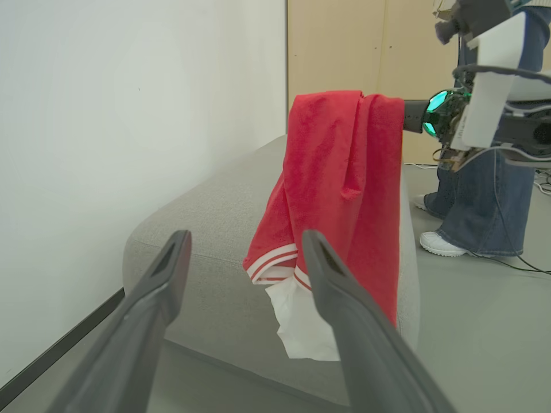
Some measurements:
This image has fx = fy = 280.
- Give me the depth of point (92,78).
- 0.62m
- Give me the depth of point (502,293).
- 0.83m
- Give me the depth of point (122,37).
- 0.67m
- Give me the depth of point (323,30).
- 1.73m
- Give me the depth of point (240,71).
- 1.28m
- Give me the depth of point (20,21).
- 0.46m
